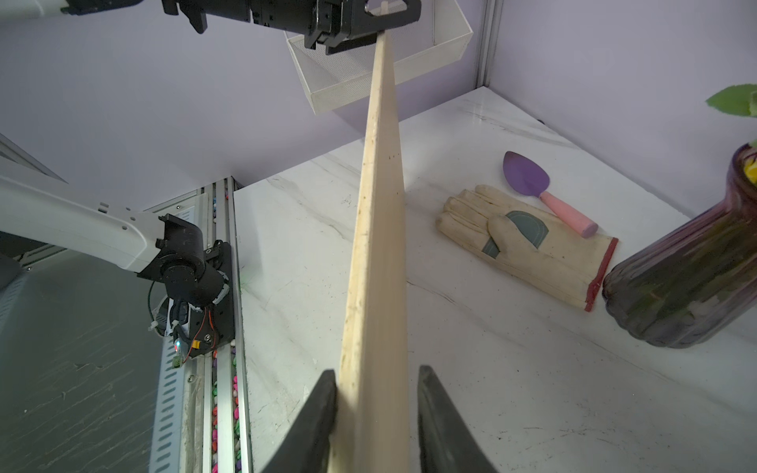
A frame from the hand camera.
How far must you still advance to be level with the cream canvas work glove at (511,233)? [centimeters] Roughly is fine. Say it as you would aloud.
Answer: Thirty-two centimetres.
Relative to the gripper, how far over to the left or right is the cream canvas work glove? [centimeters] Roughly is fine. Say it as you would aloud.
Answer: Right: twenty-two centimetres.
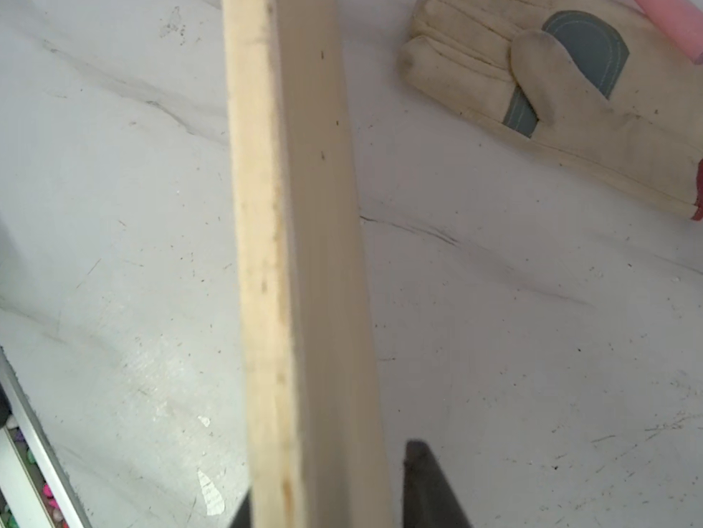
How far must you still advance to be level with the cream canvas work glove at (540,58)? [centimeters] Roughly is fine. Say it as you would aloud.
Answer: Thirty-one centimetres.
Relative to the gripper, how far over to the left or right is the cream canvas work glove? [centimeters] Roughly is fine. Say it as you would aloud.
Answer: Right: fifteen centimetres.
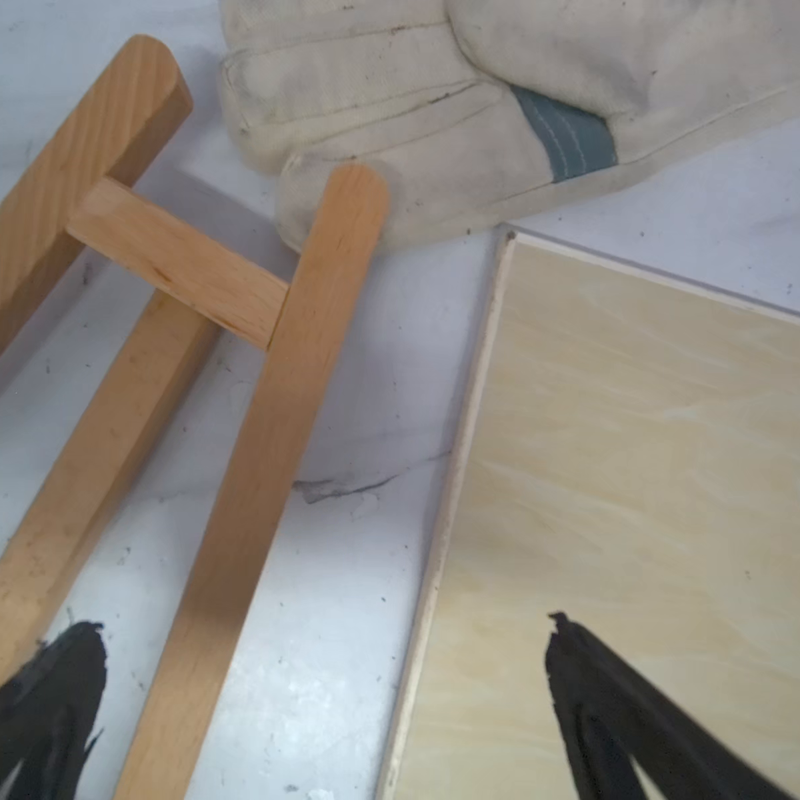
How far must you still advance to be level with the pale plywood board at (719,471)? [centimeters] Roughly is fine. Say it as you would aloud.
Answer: Seven centimetres.
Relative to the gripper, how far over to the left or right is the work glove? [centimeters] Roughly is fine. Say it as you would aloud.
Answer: Right: six centimetres.
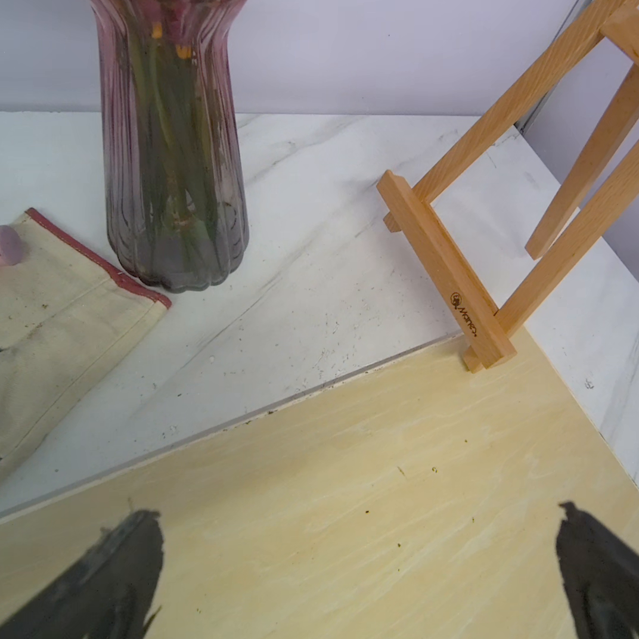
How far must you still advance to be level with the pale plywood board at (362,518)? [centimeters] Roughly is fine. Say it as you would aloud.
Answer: Twelve centimetres.
